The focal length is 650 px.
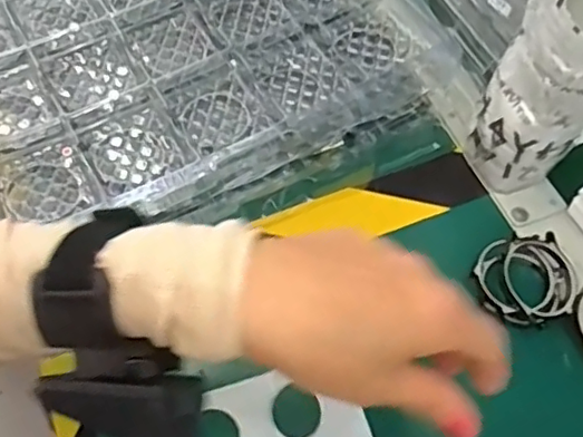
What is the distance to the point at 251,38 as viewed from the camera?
0.445 meters

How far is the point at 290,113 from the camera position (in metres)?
0.410

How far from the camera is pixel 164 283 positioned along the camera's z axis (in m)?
0.222

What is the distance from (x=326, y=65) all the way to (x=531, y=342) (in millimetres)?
213

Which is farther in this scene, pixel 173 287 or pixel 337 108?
pixel 337 108

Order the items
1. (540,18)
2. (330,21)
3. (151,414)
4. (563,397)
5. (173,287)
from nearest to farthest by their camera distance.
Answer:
(173,287) < (151,414) < (540,18) < (563,397) < (330,21)

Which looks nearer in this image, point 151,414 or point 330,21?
point 151,414

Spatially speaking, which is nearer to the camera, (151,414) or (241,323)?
(241,323)

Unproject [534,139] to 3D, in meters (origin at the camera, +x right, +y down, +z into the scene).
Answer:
(0.138, -0.045, 0.386)

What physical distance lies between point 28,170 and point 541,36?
0.296 metres

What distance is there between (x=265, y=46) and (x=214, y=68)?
4.0cm

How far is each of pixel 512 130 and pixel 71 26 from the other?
29.7 cm

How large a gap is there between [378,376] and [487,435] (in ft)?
0.627

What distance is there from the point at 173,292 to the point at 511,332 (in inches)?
9.92

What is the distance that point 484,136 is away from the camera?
1.355 feet

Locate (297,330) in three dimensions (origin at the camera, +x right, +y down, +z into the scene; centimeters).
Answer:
(0.2, 3.9, 22.7)

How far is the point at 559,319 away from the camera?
39.3cm

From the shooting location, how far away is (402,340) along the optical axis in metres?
0.241

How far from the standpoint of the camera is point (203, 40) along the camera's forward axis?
443mm

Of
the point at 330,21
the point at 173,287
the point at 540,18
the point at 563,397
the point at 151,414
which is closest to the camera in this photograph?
the point at 173,287

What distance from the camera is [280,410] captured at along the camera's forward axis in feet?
1.121

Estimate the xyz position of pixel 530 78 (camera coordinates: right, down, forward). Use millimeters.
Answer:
(129, -76, 365)

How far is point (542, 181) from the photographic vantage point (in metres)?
0.443
